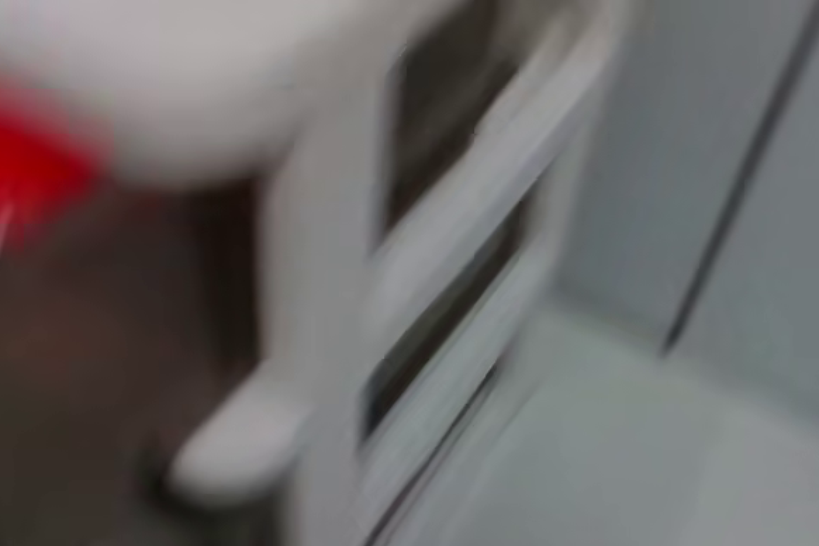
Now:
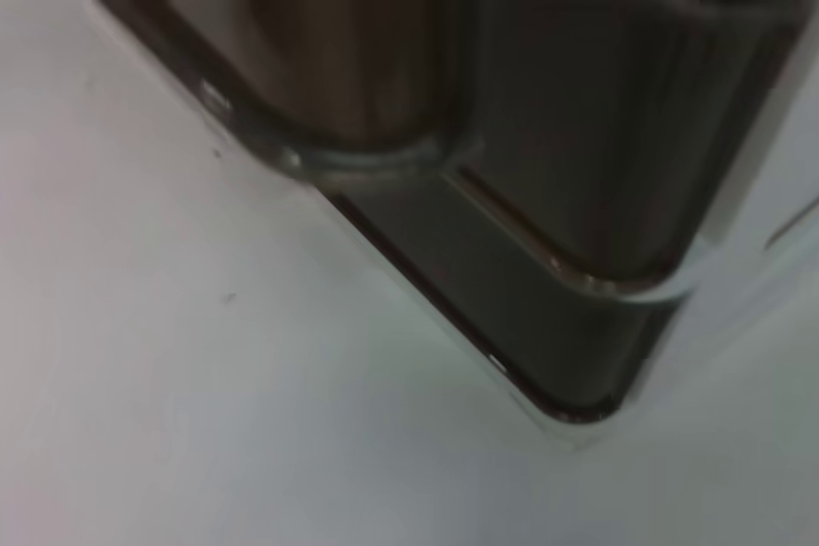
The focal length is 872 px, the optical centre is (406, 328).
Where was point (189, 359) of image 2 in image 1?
out of view
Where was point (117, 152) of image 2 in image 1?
out of view
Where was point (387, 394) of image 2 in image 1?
out of view
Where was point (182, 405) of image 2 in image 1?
out of view
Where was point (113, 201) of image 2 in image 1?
out of view
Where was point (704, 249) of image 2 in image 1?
out of view
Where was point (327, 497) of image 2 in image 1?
out of view
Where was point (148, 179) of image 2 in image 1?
out of view
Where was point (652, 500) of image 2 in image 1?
out of view
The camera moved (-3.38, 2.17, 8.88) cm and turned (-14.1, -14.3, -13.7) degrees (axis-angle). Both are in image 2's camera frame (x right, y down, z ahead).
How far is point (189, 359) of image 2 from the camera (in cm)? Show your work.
Same point in image 1: out of view, so can't triangulate
Estimated depth ≈ 31.1 cm
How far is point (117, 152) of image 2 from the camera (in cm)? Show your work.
Same point in image 1: out of view, so can't triangulate
Estimated depth ≈ 33.7 cm
